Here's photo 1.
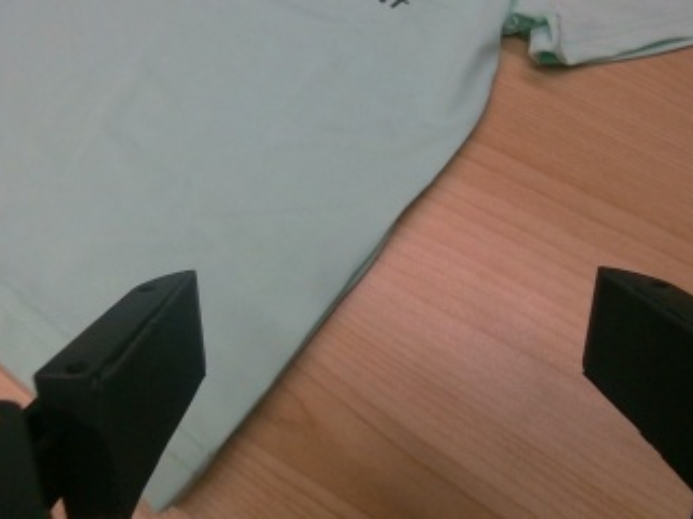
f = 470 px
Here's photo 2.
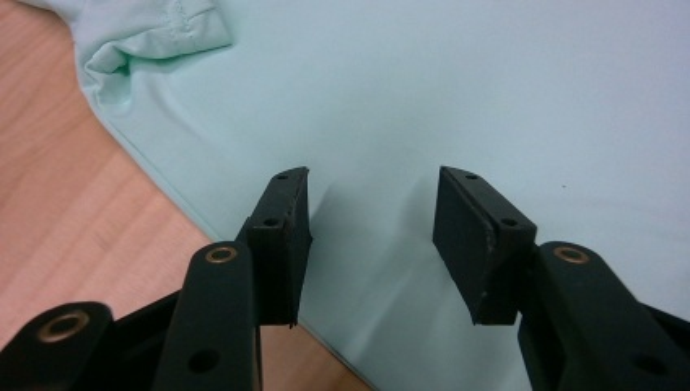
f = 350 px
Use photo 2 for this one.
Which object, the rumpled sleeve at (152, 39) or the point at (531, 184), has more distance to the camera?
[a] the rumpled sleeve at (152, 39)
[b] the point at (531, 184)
a
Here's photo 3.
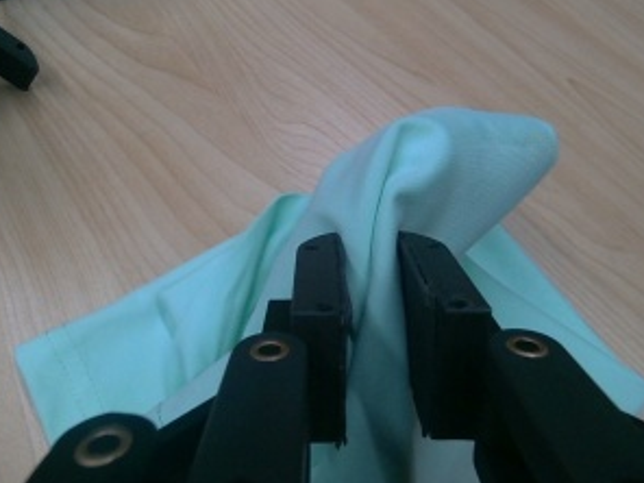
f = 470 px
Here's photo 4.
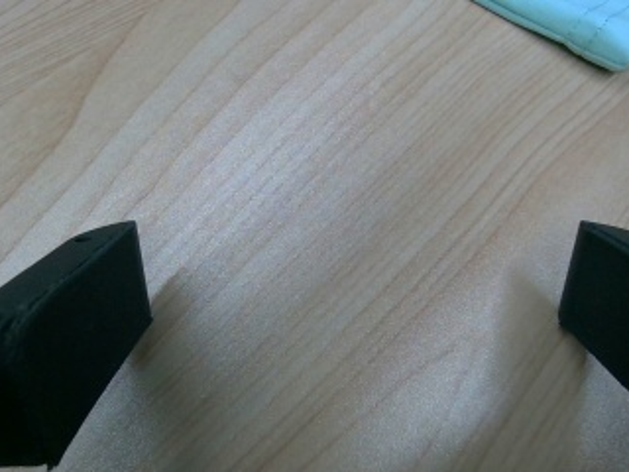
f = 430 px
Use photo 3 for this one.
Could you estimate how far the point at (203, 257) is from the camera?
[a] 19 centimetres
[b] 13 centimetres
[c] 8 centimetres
a
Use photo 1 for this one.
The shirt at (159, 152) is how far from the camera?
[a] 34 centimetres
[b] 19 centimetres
b
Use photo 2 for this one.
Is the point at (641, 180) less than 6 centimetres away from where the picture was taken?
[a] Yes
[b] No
b
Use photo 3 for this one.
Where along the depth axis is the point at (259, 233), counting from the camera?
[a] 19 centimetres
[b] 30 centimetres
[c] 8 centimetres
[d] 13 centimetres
a
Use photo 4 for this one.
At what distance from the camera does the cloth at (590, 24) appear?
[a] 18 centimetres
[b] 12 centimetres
b
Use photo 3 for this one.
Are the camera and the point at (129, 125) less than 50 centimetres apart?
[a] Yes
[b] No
a
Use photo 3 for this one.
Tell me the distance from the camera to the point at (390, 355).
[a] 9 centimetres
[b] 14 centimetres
a
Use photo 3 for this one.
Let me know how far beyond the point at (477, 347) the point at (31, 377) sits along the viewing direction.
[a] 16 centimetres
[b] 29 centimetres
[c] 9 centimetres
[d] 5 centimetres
c
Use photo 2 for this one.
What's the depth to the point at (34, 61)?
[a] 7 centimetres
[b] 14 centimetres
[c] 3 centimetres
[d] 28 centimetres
b
